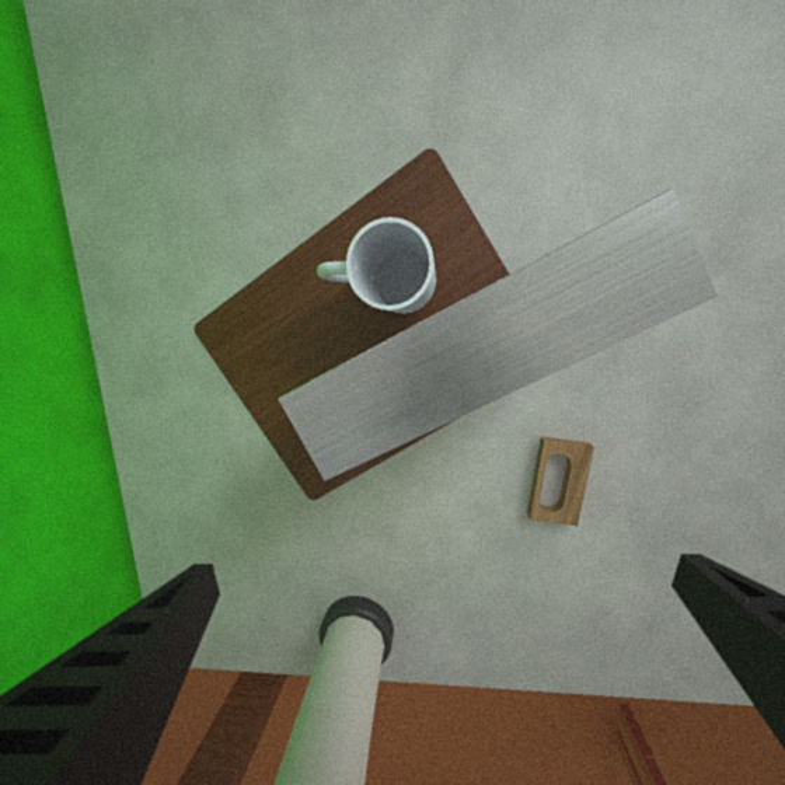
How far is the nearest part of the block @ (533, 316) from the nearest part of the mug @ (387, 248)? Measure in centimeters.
Approximately 1.8 centimetres.
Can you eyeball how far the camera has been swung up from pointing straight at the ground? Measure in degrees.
Approximately 13 degrees.
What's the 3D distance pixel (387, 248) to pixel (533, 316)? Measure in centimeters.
Approximately 21.3 centimetres.
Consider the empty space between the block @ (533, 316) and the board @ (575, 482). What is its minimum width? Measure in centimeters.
Approximately 10.8 centimetres.
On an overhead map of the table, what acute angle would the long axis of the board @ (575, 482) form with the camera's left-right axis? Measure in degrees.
Approximately 84 degrees.
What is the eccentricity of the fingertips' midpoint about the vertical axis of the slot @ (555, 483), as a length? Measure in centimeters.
Approximately 16.1 centimetres.
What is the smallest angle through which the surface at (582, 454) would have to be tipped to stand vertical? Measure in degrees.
Approximately 90 degrees.
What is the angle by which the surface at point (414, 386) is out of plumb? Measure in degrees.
Approximately 90 degrees.
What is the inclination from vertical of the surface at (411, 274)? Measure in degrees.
Approximately 90 degrees.
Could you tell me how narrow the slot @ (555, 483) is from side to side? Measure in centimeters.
Approximately 2.5 centimetres.
